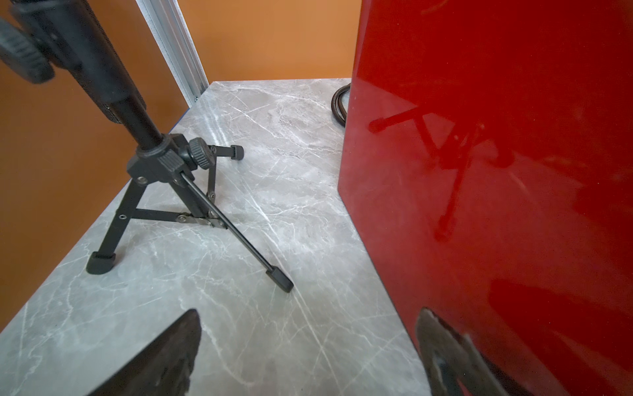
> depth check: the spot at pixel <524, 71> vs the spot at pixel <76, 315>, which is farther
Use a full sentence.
Of the two, the spot at pixel <524, 71> and the spot at pixel <76, 315>, the farther is the spot at pixel <76, 315>.
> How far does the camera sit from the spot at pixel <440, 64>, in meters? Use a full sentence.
In camera coordinates, the spot at pixel <440, 64> has a depth of 0.083m.
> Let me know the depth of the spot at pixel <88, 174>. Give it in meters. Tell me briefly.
The spot at pixel <88, 174> is at a depth of 0.255m.
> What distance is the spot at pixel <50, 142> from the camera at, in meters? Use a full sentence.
The camera is separated from the spot at pixel <50, 142> by 0.224m.
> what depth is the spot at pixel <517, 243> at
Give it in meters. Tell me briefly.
The camera depth at the spot at pixel <517, 243> is 0.070m.
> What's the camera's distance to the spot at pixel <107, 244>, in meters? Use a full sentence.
The distance from the camera to the spot at pixel <107, 244> is 0.178m.
